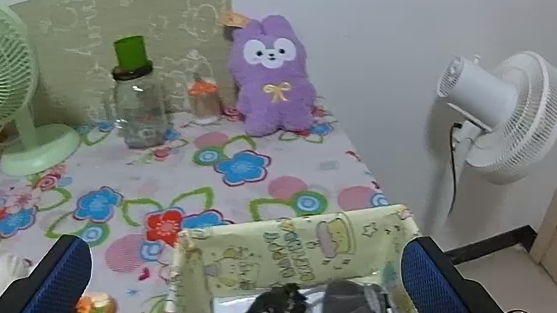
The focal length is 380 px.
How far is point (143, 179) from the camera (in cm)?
54.9
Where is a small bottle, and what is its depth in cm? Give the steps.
Location: (138, 97)
Edges: (113, 97), (160, 87)
Span in pixels = √((160 - 113)² + (97 - 87)²) = 48 px
True span ≈ 8.1 cm
Depth = focal length · true span / span in pixels = 380 · 8.1 / 48 = 64.1 cm
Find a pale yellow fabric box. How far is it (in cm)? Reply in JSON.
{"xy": [317, 249], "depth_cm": 30.6}
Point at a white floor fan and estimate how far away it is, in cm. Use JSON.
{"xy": [514, 106], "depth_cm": 59.6}
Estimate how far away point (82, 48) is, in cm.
68.5
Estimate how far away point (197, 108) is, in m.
0.684
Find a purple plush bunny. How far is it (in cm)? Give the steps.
Location: (266, 64)
Edges: (237, 83), (305, 69)
Span in pixels = √((305 - 237)² + (83 - 69)²) = 69 px
True span ≈ 11.9 cm
Depth = focal length · true span / span in pixels = 380 · 11.9 / 69 = 65.5 cm
